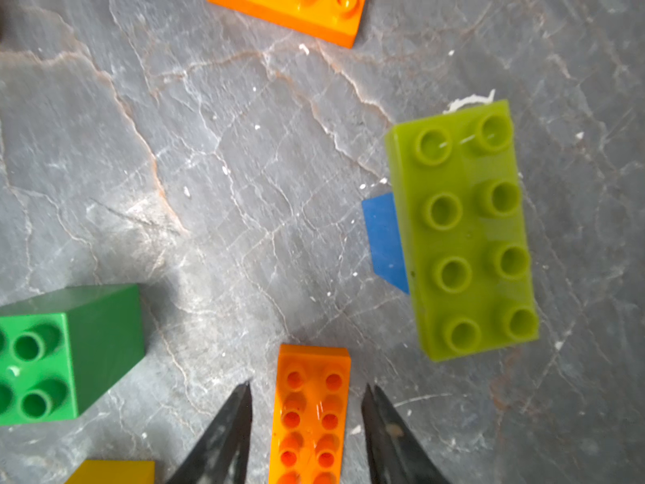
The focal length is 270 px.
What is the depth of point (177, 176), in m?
0.115
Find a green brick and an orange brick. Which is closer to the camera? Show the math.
Green brick: at (451, 153), depth ~ 7.1 cm
Orange brick: at (314, 370), depth ~ 11.3 cm
Depths: 7.1 < 11.3
Answer: green brick
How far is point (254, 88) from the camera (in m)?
0.115
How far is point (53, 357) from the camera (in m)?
0.083
